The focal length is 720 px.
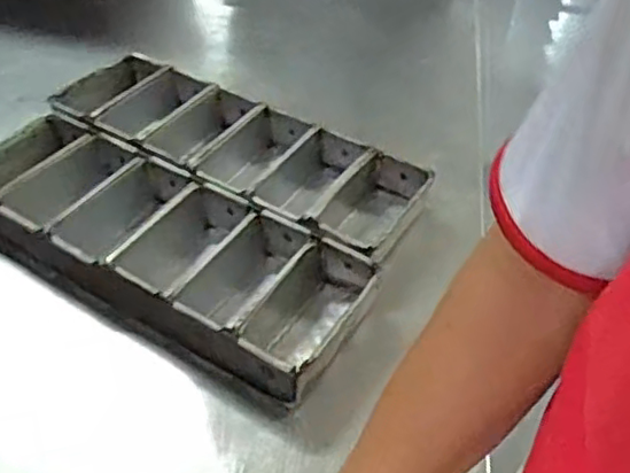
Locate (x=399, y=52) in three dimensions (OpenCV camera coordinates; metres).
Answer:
(0.138, -0.298, 1.169)

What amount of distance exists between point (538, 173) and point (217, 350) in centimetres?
39.4

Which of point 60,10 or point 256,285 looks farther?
point 60,10

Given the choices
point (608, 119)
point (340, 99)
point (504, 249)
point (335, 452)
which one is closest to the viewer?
point (608, 119)

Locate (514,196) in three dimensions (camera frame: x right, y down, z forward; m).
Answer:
(0.106, -0.021, 0.381)

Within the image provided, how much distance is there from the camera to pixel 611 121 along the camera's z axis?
1.018ft

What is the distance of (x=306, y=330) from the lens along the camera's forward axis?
0.728 metres

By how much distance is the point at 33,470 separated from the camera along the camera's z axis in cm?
62.7

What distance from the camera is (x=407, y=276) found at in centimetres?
83.2

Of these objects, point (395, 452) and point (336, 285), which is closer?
point (395, 452)

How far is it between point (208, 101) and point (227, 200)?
185 millimetres

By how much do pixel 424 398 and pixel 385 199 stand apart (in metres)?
0.474

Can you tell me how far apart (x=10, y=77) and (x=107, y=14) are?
0.265 metres

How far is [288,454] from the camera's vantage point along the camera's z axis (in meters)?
0.637

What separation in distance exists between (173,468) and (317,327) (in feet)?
0.641

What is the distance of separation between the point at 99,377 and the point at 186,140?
345mm

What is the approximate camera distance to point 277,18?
119.4cm

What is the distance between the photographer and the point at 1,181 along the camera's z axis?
83.2 cm

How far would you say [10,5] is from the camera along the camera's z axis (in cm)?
125.1

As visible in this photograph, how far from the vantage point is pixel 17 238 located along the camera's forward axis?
2.565 feet

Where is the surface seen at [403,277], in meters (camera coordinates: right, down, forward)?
(0.102, 0.047, 0.831)

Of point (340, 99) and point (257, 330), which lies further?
point (340, 99)

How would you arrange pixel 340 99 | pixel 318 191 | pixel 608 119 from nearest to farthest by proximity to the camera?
pixel 608 119 < pixel 318 191 < pixel 340 99
